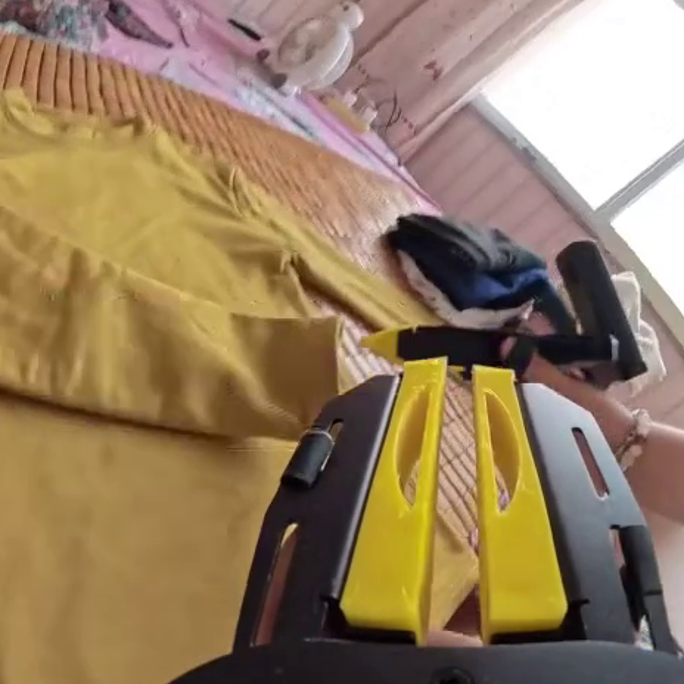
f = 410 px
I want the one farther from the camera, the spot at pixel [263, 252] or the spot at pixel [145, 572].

The spot at pixel [263, 252]

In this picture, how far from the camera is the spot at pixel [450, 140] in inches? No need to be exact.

63 inches

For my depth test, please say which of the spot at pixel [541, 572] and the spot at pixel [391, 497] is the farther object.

The spot at pixel [391, 497]

